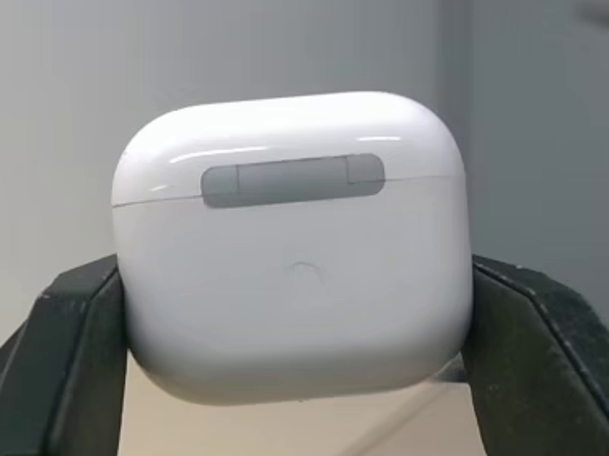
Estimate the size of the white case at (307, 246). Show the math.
True size ≈ 4.8 cm
Opposite edges: (120, 262), (465, 234)
Size in pixels = √((465 − 120)² + (262 − 234)²) = 346 px
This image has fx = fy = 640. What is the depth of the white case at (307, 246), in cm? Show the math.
Depth = focal length × true size ÷ size in pixels = 640 × 4.8 ÷ 346 = 8.9 cm
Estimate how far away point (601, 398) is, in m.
0.062
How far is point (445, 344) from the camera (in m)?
0.088
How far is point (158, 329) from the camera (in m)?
0.089
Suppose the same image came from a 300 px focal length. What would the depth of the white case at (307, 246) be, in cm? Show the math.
Depth = focal length × true size ÷ size in pixels = 300 × 4.8 ÷ 346 = 4.2 cm
